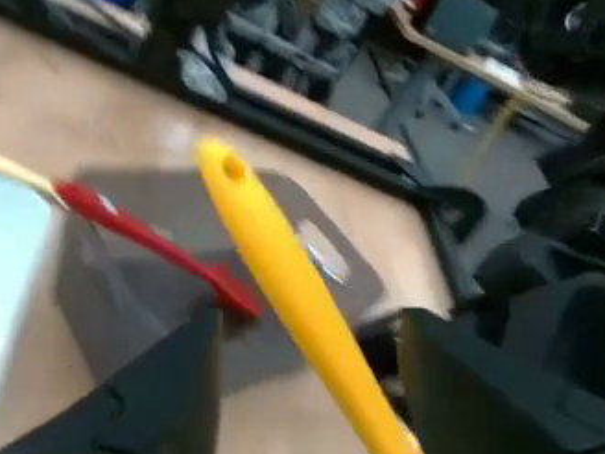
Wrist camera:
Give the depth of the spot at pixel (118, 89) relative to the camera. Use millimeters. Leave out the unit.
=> 633
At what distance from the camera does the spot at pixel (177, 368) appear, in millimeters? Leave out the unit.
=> 79
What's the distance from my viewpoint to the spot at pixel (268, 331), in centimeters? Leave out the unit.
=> 44.9
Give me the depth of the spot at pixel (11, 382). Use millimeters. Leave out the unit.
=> 314
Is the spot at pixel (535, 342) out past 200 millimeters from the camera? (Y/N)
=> N
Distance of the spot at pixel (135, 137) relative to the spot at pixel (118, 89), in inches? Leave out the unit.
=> 3.5
